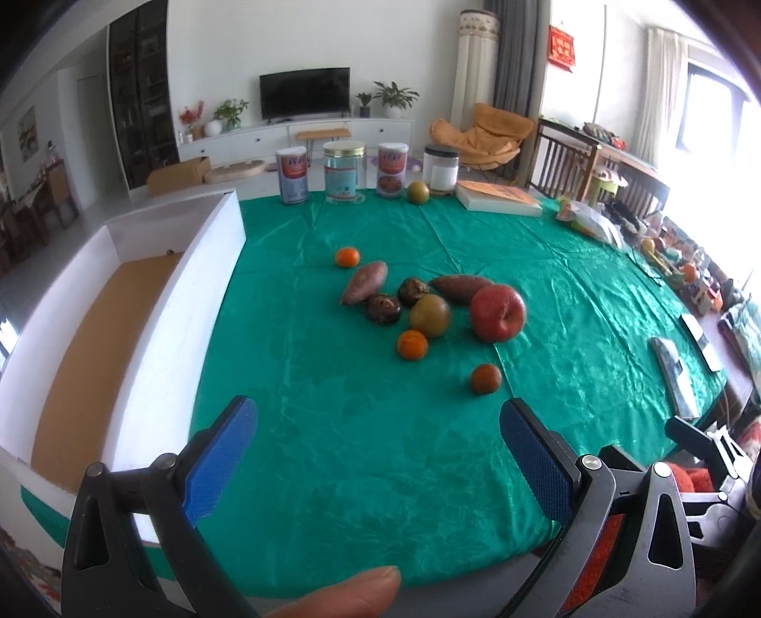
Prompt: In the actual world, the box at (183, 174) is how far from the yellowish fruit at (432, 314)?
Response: 282.0 centimeters

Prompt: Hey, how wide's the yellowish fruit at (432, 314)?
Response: 4.4 centimeters

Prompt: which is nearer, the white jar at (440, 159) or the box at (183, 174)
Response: The white jar

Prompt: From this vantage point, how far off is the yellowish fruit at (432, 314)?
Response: 31.1 centimeters

